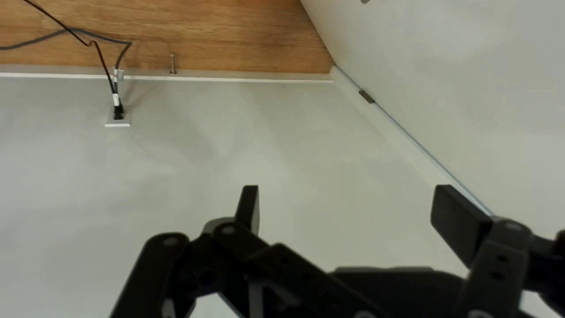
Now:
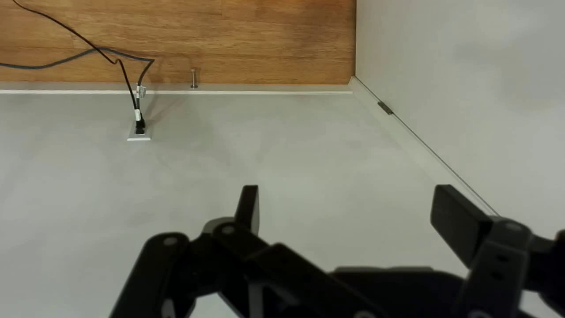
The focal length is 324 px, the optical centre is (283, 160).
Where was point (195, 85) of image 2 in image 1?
[174, 71]
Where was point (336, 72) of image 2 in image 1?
[317, 60]
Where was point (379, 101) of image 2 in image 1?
[360, 90]
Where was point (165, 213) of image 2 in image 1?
[147, 202]
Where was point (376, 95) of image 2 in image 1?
[357, 84]
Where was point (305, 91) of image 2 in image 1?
[287, 80]
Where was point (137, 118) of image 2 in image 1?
[116, 103]
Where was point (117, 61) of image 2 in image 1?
[92, 43]
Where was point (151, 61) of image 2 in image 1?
[128, 44]
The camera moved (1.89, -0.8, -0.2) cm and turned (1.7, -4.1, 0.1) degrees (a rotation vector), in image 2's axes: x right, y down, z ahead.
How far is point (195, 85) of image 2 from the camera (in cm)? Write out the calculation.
In image 1: (174, 71)
Lens distortion: small
Without the rotation = (174, 71) rotated by (-1.7, 4.1, -0.1) degrees = (200, 83)
Parallax in x = 200 − 195 = 5 px, too small to triangulate
Estimated depth ≈ 132.4 cm
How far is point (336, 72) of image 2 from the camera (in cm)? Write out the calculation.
In image 1: (317, 60)
Lens distortion: small
Without the rotation = (317, 60) rotated by (-1.7, 4.1, -0.1) degrees = (340, 69)
Parallax in x = 340 − 336 = 4 px, too small to triangulate
Estimated depth ≈ 144.9 cm
